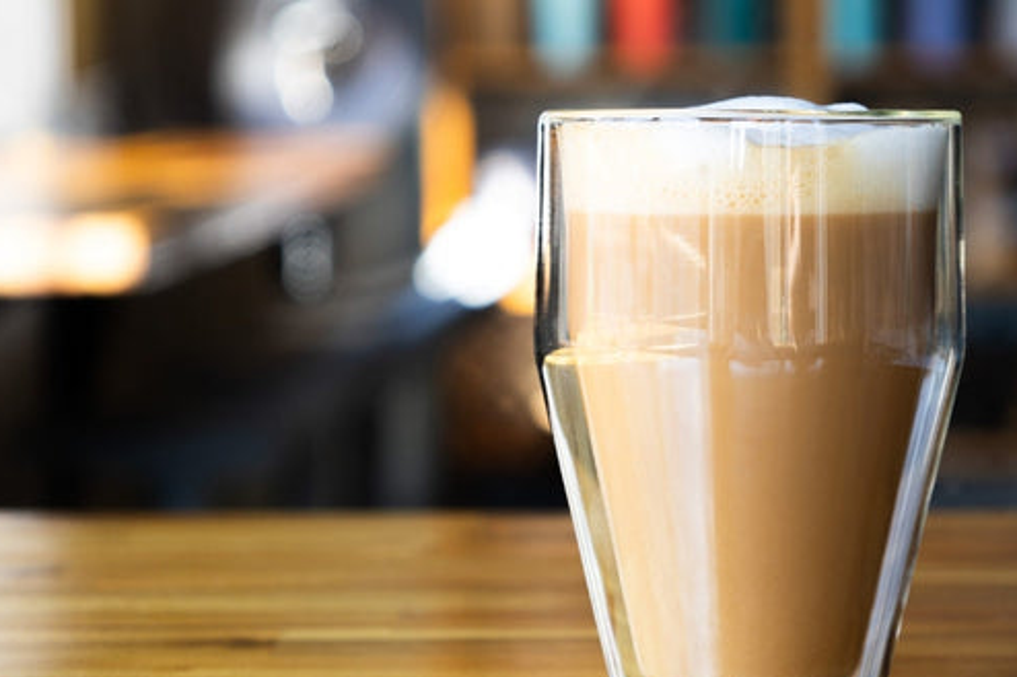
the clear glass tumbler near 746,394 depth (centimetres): 63.3
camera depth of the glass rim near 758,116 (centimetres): 63.0
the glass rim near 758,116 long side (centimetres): 8.4
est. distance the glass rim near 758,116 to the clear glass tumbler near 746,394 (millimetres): 56
